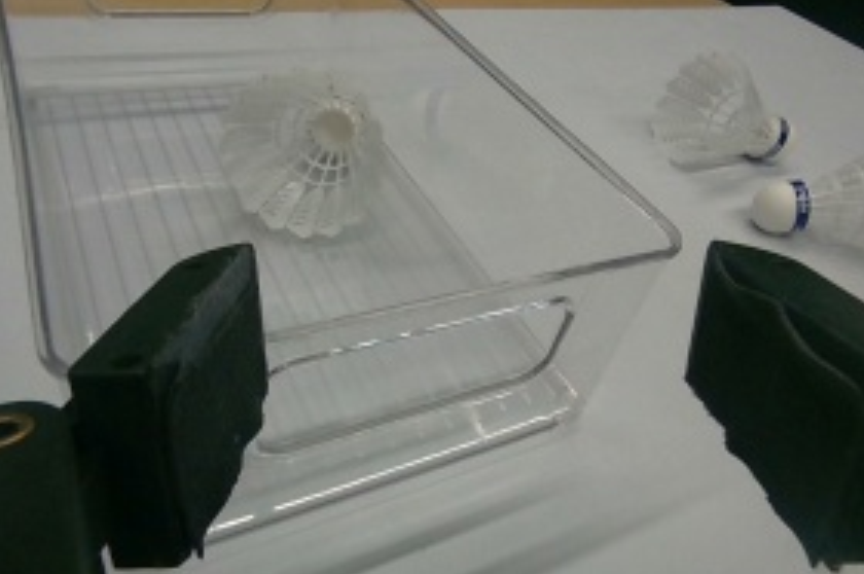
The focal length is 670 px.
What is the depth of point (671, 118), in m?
0.40
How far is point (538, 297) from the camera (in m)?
0.16
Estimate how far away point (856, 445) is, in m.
0.07
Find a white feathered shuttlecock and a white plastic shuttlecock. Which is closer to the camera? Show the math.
White feathered shuttlecock: at (285, 183), depth ≈ 28.8 cm
White plastic shuttlecock: at (717, 124), depth ≈ 39.1 cm
Depths: 28.8 < 39.1
Closer: white feathered shuttlecock
